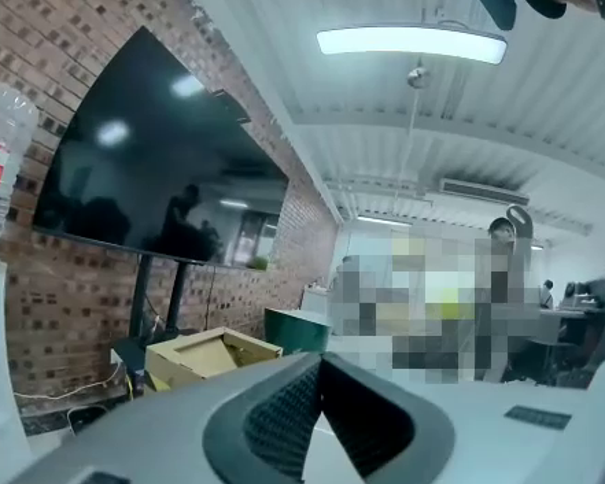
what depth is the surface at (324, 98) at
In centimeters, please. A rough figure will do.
215 cm

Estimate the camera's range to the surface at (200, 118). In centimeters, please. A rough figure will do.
83 cm

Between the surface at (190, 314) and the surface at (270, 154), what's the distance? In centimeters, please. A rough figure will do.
173 cm

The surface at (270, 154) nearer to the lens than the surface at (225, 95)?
Nope

